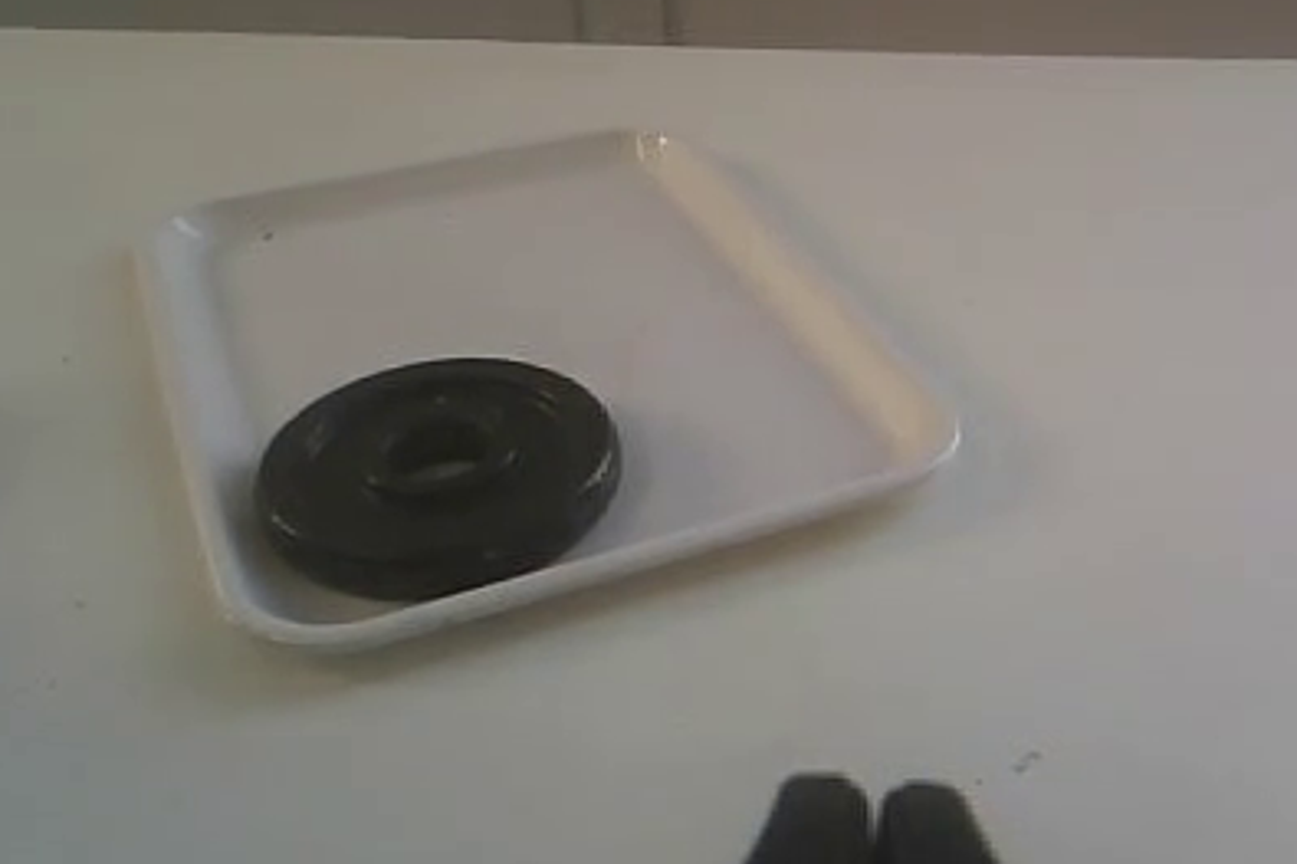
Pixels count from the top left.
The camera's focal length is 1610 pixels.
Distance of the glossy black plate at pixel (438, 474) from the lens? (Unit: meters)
0.429 m
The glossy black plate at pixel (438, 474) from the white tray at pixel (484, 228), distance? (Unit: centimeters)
16.9 cm
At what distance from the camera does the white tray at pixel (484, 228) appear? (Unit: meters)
0.573 m
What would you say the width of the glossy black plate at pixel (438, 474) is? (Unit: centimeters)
9.4 cm
